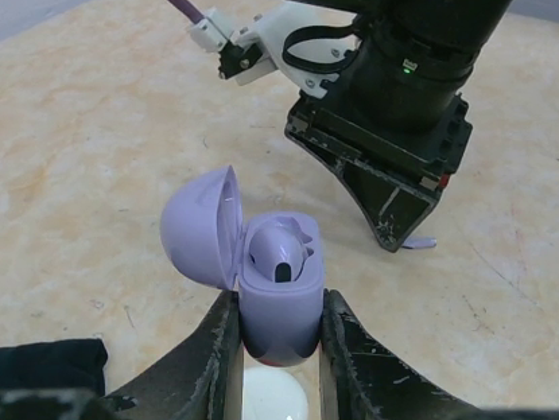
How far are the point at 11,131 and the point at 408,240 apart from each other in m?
0.38

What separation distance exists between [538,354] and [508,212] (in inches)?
4.98

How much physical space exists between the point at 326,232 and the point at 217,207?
27.4 centimetres

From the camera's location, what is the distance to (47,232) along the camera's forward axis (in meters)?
0.39

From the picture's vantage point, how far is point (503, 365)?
0.996ft

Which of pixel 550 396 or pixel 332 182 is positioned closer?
pixel 550 396

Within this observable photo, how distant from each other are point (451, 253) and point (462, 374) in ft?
0.32

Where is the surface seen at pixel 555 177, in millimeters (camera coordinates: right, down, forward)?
(226, -27, 429)

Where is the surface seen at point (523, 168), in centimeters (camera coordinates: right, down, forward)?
(20.3, -3.4, 43.7)

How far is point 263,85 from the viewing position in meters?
0.55

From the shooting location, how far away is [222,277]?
117mm

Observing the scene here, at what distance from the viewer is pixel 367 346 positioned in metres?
0.10

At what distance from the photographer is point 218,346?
9.9 centimetres

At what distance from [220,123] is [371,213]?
0.666 feet

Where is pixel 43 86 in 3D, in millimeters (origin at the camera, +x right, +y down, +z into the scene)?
(-246, -129, 555)

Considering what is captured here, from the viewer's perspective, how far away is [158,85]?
550mm

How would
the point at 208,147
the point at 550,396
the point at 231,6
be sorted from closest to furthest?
the point at 550,396 < the point at 208,147 < the point at 231,6

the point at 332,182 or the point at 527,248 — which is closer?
the point at 527,248

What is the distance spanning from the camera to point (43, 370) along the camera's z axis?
270mm

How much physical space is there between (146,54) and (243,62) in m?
0.33

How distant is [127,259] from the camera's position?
0.37 metres

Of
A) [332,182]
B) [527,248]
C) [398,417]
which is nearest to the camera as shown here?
[398,417]

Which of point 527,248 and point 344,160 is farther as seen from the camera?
point 527,248
